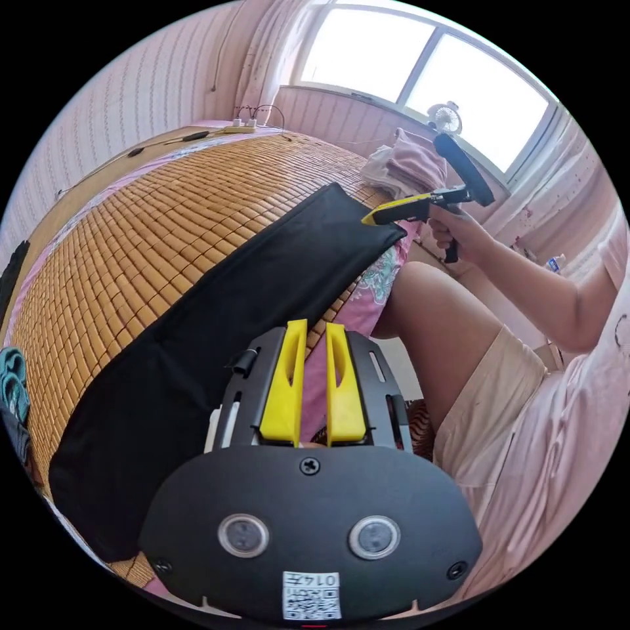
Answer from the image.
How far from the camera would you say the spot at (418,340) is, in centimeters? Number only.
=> 33.6
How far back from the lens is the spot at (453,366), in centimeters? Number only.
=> 25.1
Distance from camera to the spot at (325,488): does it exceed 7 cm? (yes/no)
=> no
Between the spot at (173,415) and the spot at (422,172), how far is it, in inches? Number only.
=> 33.7
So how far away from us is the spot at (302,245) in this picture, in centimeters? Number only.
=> 32.3
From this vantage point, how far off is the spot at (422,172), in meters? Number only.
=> 0.442
